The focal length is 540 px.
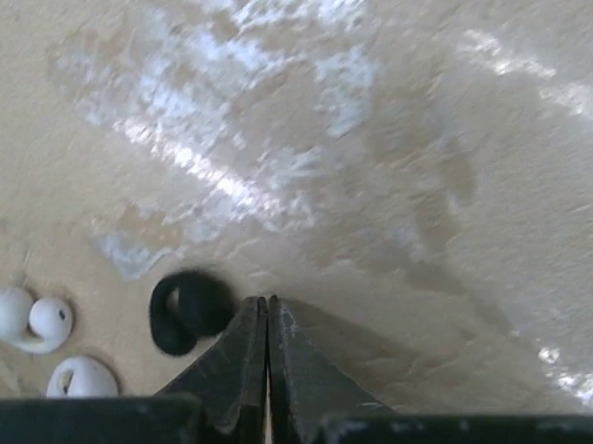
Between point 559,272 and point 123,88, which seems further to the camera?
point 123,88

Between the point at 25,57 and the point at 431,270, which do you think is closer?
the point at 431,270

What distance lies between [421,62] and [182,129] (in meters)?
0.07

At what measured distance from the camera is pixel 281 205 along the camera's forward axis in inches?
5.73

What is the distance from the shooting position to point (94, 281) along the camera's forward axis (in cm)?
16.8

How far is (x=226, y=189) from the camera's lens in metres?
0.15

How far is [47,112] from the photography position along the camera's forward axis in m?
0.16

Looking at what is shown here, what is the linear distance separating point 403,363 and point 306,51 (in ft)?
0.28

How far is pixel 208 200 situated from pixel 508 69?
82mm

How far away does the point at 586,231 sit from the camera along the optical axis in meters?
0.12

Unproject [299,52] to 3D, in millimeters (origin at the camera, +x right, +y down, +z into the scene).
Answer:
(1, -42, 138)

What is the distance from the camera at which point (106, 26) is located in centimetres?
15.2

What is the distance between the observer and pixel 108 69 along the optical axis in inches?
6.06

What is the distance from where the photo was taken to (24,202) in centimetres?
17.0

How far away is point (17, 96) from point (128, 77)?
0.04 m

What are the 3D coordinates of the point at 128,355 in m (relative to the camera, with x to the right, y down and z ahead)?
(-0.054, 0.043, 0.168)

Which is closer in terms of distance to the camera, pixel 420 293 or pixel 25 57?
pixel 420 293

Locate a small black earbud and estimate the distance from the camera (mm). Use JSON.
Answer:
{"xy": [183, 311], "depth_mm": 152}
